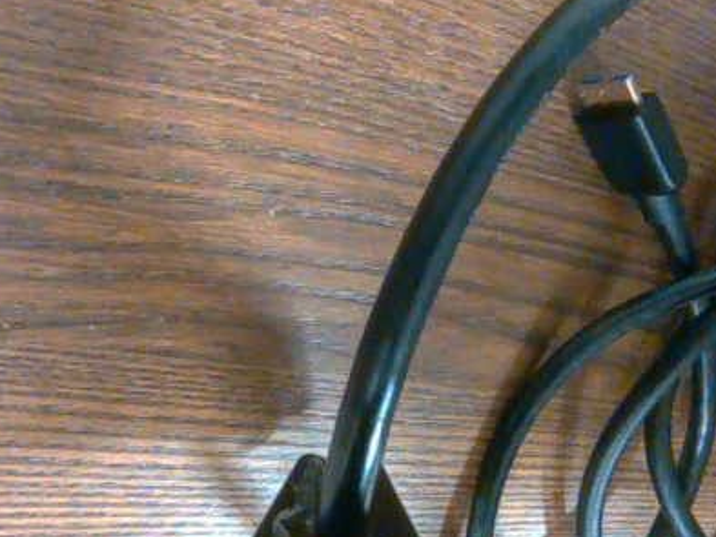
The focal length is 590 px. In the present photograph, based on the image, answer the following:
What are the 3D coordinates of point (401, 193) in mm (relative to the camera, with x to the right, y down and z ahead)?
(8, -14, 111)

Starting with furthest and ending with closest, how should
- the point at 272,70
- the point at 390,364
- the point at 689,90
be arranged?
the point at 689,90 > the point at 272,70 > the point at 390,364

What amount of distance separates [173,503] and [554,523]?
0.093 m

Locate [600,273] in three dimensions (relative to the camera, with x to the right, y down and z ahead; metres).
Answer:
(0.055, 0.001, 0.135)

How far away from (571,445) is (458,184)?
93 mm

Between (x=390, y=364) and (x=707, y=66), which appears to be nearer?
(x=390, y=364)

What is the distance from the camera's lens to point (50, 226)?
0.289 feet

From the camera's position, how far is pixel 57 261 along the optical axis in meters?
0.089

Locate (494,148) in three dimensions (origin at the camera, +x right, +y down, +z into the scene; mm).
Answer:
(17, -15, 75)

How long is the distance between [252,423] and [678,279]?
10.1cm

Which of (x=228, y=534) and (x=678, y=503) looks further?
(x=678, y=503)

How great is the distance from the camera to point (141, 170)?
0.092 meters

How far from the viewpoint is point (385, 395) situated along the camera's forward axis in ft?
0.243

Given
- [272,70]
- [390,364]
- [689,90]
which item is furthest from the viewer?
[689,90]

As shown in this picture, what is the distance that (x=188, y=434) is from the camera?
103 millimetres

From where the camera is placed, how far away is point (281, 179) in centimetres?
10.1

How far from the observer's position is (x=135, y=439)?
0.099 metres

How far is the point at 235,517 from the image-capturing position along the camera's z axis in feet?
0.358

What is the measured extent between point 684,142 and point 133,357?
12.8 centimetres

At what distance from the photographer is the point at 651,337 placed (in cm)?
14.5

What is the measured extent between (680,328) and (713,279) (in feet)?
0.046
